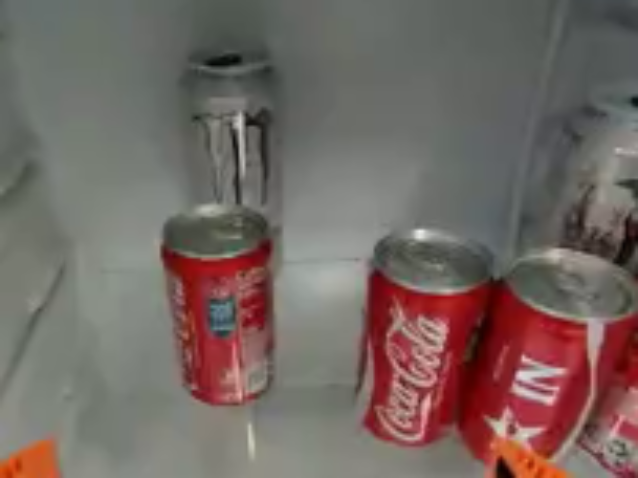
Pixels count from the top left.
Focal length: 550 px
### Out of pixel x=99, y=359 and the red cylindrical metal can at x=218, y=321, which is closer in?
The red cylindrical metal can at x=218, y=321

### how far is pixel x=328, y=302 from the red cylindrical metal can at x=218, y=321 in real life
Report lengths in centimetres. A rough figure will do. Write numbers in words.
Twenty centimetres

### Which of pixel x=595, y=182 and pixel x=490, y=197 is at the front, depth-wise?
Pixel x=595, y=182

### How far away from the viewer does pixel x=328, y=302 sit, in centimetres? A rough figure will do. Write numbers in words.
Forty-six centimetres

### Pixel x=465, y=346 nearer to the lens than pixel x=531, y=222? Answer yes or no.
Yes

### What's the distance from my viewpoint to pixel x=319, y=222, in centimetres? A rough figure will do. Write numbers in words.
Forty-five centimetres

